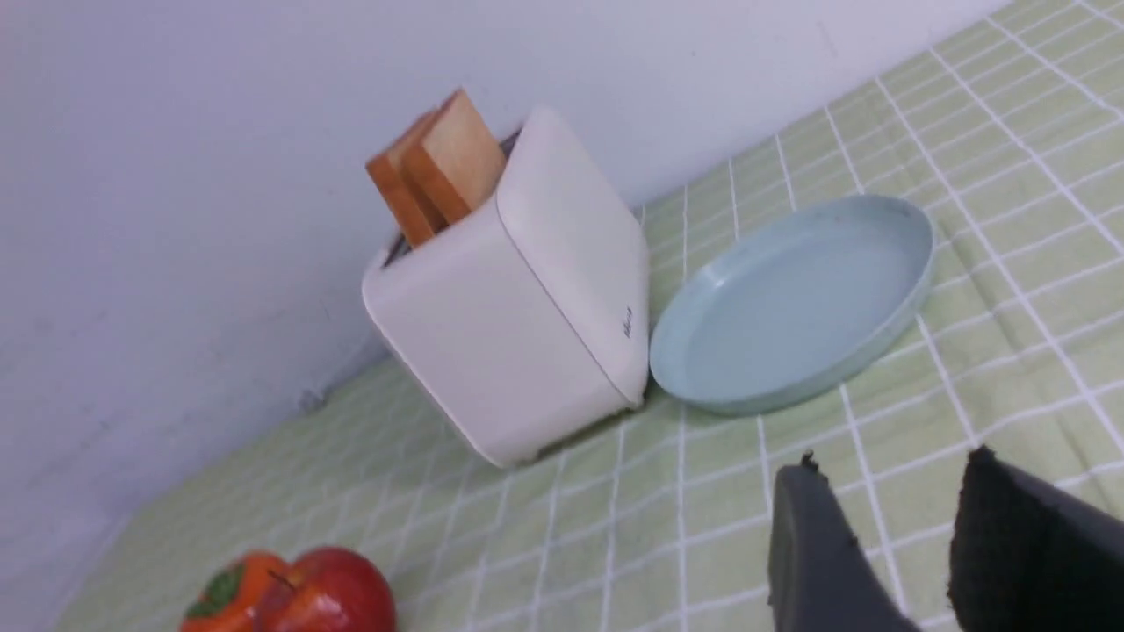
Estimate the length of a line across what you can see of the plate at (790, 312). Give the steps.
True size ≈ 18.4 cm
Opposite edges: (655, 378), (934, 238)
Size in pixels = √((934 − 655)² + (378 − 238)²) = 312 px
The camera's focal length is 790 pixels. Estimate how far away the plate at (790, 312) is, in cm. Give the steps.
Depth = focal length × true size ÷ size in pixels = 790 × 18.4 ÷ 312 = 46.6 cm
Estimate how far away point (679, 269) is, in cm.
65.6
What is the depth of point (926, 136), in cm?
58.8
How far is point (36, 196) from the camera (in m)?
0.869
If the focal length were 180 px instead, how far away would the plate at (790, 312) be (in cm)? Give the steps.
Depth = focal length × true size ÷ size in pixels = 180 × 18.4 ÷ 312 = 10.6 cm
